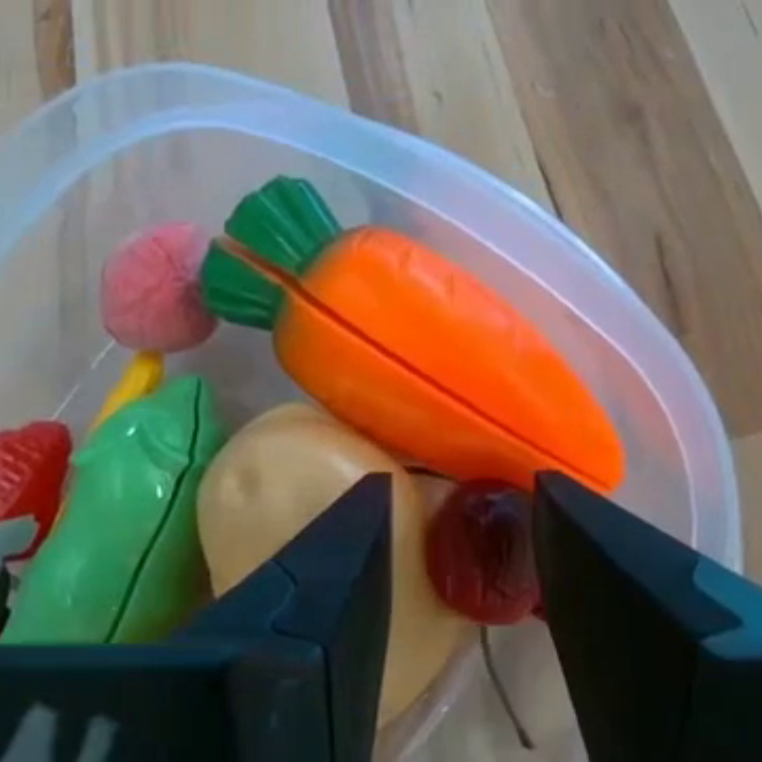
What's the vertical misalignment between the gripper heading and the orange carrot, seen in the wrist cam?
0.8 in up
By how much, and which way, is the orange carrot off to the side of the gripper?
0.2 in to the left
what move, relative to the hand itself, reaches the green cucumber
2.3 in to the left, 0.4 in down, 0.2 in forward
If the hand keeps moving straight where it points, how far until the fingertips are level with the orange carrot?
around 0.4 in
